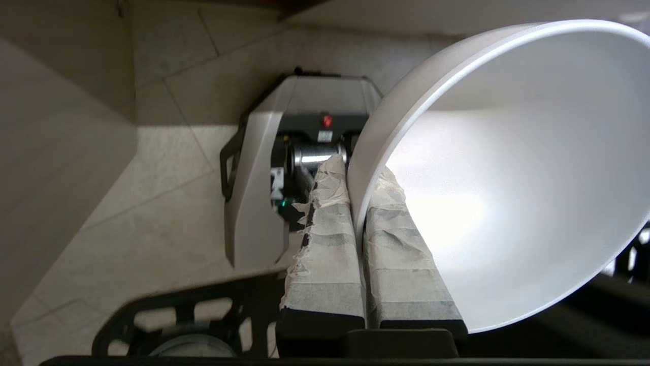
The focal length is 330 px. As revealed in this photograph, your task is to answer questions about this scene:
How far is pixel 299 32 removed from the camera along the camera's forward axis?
105.5cm

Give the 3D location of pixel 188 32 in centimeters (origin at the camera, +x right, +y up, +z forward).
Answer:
(-40.1, 46.3, 96.7)

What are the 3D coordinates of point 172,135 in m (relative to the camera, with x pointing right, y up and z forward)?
(-0.489, 0.170, 1.055)

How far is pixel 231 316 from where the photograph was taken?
34.4cm

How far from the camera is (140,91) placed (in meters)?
0.986

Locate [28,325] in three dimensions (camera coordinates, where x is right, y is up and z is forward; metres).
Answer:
(-1.003, -0.465, 1.106)

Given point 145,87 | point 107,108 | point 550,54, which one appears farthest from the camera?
point 145,87

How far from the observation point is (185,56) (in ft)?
3.240

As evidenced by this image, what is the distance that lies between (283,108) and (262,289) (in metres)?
0.614

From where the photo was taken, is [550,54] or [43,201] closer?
[550,54]

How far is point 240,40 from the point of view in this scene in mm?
1015

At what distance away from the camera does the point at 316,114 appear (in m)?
0.910

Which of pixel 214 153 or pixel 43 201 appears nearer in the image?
pixel 43 201

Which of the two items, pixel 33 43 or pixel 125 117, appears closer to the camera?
pixel 33 43

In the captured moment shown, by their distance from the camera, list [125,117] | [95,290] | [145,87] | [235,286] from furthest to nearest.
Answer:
[95,290]
[145,87]
[125,117]
[235,286]

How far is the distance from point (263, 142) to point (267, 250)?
1.071ft

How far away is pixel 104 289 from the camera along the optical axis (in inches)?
45.03

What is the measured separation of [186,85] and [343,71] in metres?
0.517

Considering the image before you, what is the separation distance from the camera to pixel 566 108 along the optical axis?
0.381 ft

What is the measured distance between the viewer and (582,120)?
11.8 cm

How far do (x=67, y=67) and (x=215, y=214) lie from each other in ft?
2.336

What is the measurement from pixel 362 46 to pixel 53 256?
1024 millimetres

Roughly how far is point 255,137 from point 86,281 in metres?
0.811
